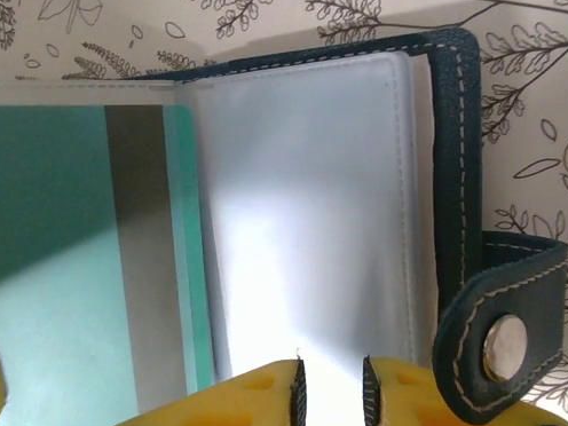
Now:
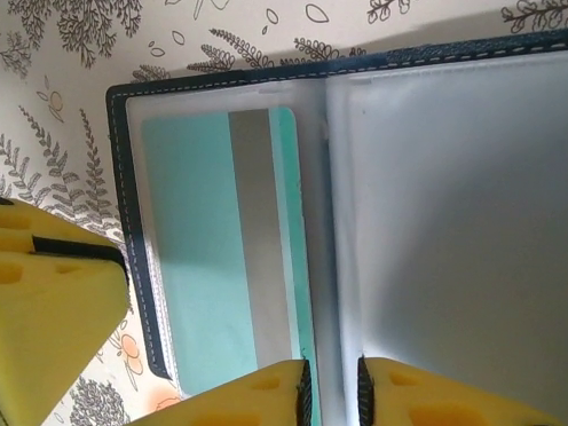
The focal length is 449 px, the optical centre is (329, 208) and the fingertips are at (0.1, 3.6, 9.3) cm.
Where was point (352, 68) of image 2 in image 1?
[204, 75]
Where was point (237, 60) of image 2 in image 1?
[108, 70]
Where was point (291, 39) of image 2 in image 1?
[154, 52]
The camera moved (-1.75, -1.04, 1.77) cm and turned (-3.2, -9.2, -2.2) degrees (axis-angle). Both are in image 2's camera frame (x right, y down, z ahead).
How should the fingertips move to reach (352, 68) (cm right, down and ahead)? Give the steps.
In image 1: (204, 75)
Lens distortion: small
Corrected for the turn = (204, 75) rotated by (3.2, 9.2, 2.2) degrees = (283, 48)
Shift in x = 283 - 352 = -69 px
Pixels from centre = 283 - 329 = -46 px
Depth = (focal length · move right - pixels from centre · move ahead) / shift = (449 · (-1.75) - (-46) · 1.77) / (-69) = (-785.75 - (-81.42)) / (-69) = -704.33 / (-69) = 10.2 cm
Right of the camera = (x - centre x) · depth / focal length = (352 - 329) · 10.2 / 449 = 0.5 cm
Down from the camera = (y - centre y) · depth / focal length = (68 - 208) · 10.2 / 449 = -3.2 cm
Offset = (right, down, depth) - fingertips = (0.5, -3.2, 10.2) - (0.1, 3.6, 9.3) = (0.4, -6.8, 0.9) cm
If I closed now, would that point be between the fingertips? no
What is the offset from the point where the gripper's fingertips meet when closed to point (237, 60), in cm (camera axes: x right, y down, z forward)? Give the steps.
In image 1: (108, 70)
Lens distortion: small
Corrected for the turn = (108, 70) rotated by (3.2, 9.2, 2.2) degrees = (194, 45)
Shift in x = 194 - 237 = -43 px
Pixels from centre = 194 - 329 = -135 px
Depth = (focal length · move right - pixels from centre · move ahead) / shift = (449 · (-1.75) - (-135) · 1.77) / (-43) = (-785.75 - (-238.95)) / (-43) = -546.8 / (-43) = 12.7 cm
Right of the camera = (x - centre x) · depth / focal length = (237 - 329) · 12.7 / 449 = -2.6 cm
Down from the camera = (y - centre y) · depth / focal length = (60 - 208) · 12.7 / 449 = -4.2 cm
Offset = (right, down, depth) - fingertips = (-2.6, -4.2, 12.7) - (0.1, 3.6, 9.3) = (-2.7, -7.8, 3.4) cm
If I closed now, would that point be between the fingertips? no
